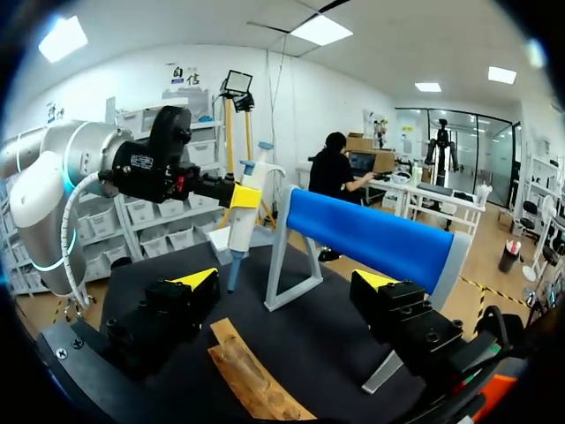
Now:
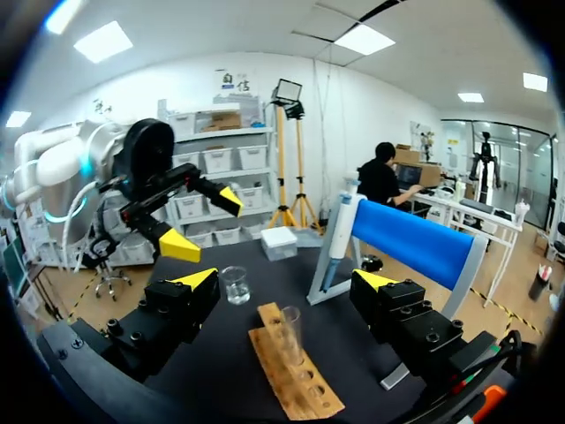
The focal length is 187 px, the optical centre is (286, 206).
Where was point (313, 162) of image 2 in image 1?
[263, 155]
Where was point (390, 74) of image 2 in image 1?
[344, 64]
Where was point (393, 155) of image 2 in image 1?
[345, 144]
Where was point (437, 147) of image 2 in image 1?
[390, 134]
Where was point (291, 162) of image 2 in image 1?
[240, 156]
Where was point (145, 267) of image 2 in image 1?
[103, 281]
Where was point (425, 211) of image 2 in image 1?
[381, 196]
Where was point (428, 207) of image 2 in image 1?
[383, 192]
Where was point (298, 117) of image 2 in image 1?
[248, 109]
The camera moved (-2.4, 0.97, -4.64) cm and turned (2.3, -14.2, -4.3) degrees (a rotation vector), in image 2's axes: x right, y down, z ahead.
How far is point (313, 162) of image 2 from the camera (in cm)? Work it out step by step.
In image 1: (263, 155)
Lens distortion: small
Corrected for the turn = (263, 155) rotated by (-2.3, 14.2, 4.3) degrees = (313, 163)
Shift in y = 163 − 162 = 1 px, too small to triangulate
Estimated depth ≈ 259.0 cm
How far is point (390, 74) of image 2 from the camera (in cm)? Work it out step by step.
In image 1: (344, 64)
Lens distortion: too large to triangulate
Estimated depth ≈ 237.5 cm
